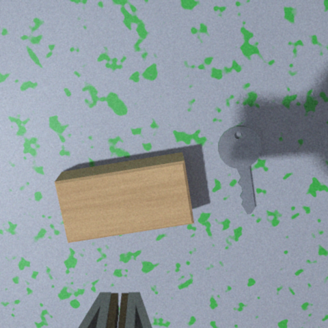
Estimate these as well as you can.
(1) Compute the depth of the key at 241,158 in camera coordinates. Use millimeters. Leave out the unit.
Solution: 264
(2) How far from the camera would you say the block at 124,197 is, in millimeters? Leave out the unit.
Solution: 247
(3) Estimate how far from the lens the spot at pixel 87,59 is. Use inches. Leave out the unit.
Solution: 10
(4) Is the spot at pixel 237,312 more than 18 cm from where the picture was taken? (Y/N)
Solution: Y
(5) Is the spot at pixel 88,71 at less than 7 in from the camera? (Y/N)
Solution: N
